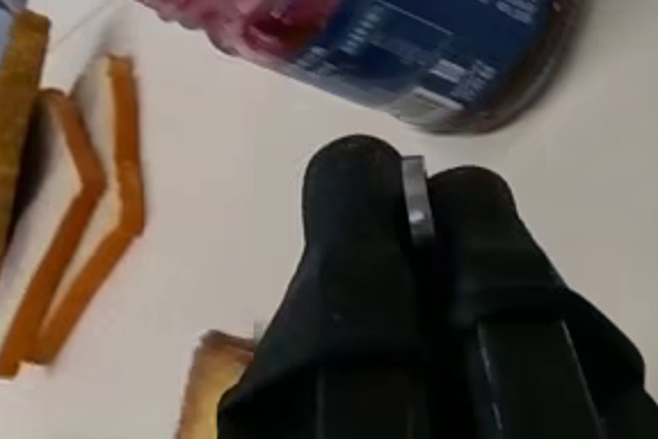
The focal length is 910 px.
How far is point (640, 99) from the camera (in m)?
0.172
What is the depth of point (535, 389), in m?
0.063
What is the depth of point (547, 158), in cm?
18.8
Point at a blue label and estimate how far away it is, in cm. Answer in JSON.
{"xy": [446, 10], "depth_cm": 16.5}
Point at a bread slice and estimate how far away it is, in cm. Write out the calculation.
Position in the image: (60, 193)
Opposite edges: (25, 357), (77, 108)
Size in pixels = √((77 − 25)² + (357 − 108)²) = 254 px
Real size ≈ 11.6 cm
Distance = focal length × real size / size in pixels = 910 × 11.6 / 254 = 41.6 cm
